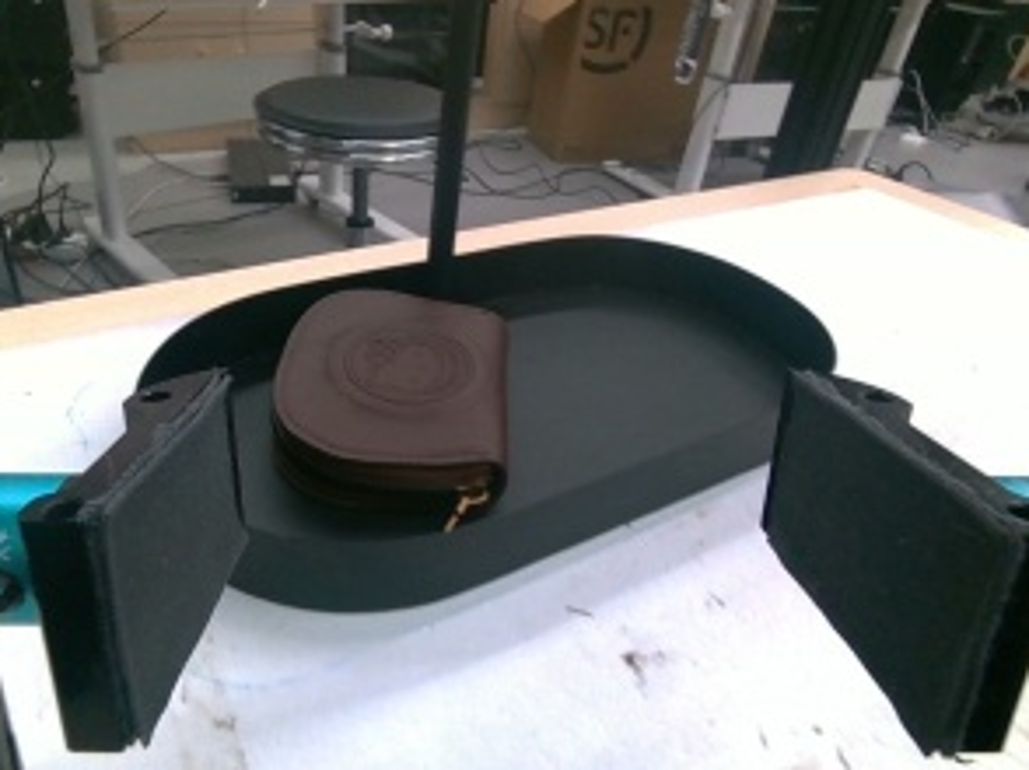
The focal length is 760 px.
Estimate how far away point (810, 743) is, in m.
0.206
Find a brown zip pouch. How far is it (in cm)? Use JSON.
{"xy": [390, 383], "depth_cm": 28.6}
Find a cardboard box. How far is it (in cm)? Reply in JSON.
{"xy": [610, 103], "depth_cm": 241.7}
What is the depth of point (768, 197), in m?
0.568
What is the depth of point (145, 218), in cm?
196.6
